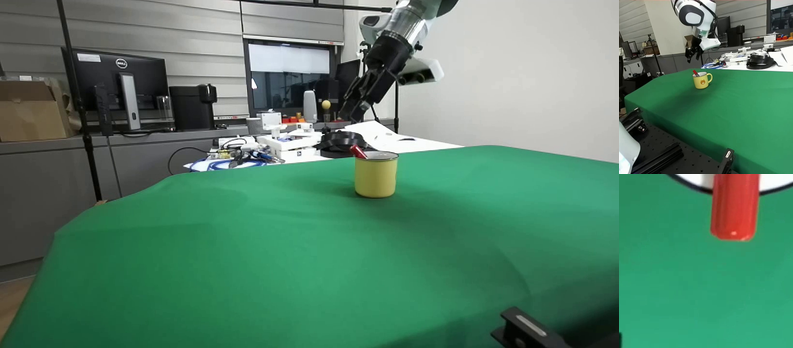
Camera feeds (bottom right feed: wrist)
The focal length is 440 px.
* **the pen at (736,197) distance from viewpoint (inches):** 7.5
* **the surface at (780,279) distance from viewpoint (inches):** 16.1
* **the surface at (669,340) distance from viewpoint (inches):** 18.6
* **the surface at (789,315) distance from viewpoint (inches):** 18.0
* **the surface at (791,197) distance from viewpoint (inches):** 13.3
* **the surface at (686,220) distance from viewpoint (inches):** 13.5
